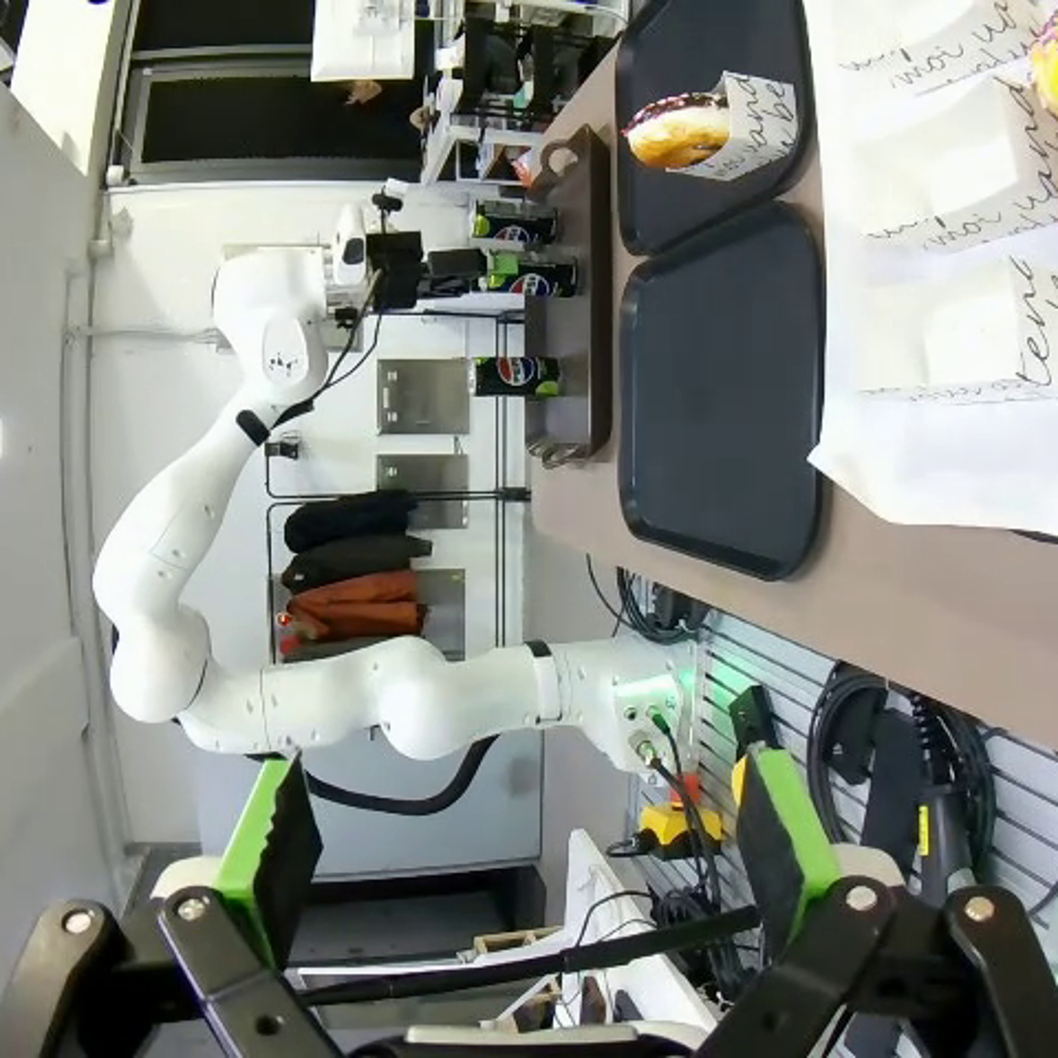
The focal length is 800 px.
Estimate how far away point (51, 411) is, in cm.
321.3
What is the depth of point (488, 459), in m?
4.251
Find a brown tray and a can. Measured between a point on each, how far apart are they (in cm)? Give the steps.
Brown tray: pixel (565, 329), depth ≈ 98.7 cm
Can: pixel (497, 375), depth ≈ 97.6 cm
Difference across the image ≈ 10.7 cm
Depth difference = 98.7 − 97.6 = 1.1 cm
Straight-line distance = √(difference across the image² + depth difference²) = √(10.7² + 1.1²) = 10.8 cm
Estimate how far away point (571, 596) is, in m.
3.733
